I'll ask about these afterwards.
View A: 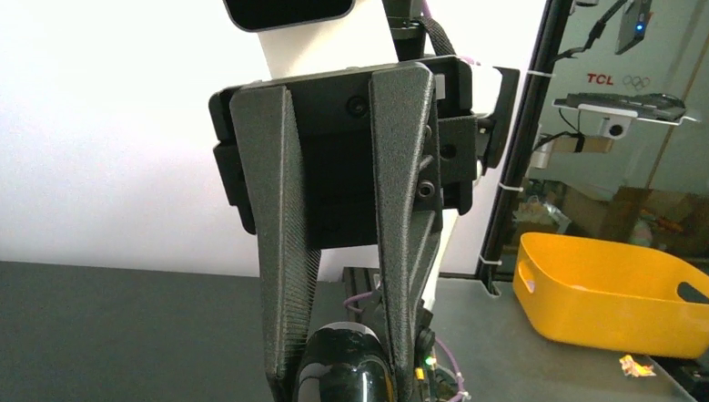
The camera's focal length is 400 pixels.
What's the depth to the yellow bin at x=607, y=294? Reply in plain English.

About 60.9 centimeters from the camera.

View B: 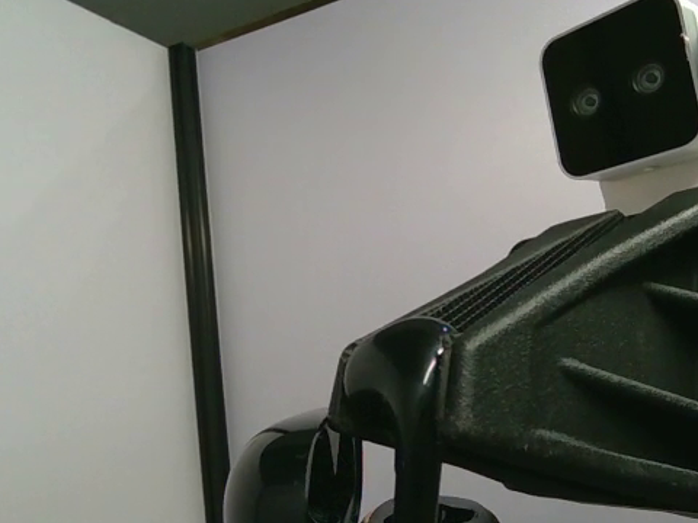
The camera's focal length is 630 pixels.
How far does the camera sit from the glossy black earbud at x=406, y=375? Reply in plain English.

Approximately 7.8 centimeters.

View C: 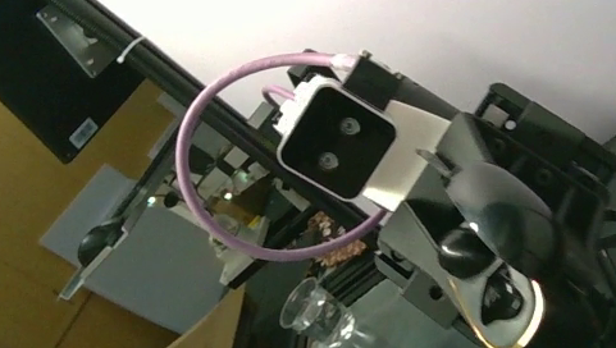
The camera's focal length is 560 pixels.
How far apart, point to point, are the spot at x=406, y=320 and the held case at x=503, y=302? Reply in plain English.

roughly 67.7 centimeters

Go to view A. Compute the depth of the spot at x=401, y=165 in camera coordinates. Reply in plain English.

It's 10.7 centimeters away.

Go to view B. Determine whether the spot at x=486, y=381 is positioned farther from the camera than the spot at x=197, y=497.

no

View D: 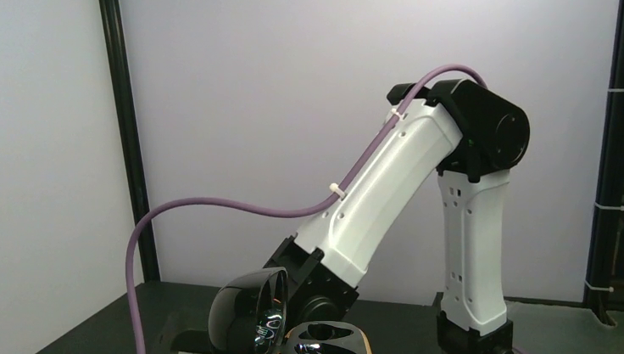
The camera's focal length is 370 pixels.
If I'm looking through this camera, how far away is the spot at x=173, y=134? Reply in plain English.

90.1 centimeters from the camera.

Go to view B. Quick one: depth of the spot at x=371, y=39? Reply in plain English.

It's 84.5 centimeters away.

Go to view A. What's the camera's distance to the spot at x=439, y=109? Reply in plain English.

Somewhere near 14.8 centimeters.

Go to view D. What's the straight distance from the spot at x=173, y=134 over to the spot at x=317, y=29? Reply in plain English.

approx 42.4 centimeters

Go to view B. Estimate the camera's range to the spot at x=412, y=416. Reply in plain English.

Looks like 7.6 centimeters.

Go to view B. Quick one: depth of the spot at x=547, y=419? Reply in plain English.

Close to 8.2 centimeters.

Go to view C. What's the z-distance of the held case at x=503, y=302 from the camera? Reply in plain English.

13.9 centimeters from the camera.

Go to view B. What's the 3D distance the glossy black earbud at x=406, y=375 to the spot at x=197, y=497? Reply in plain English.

Around 90.8 centimeters.

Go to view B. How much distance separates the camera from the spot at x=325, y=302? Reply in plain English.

Close to 86.2 centimeters.

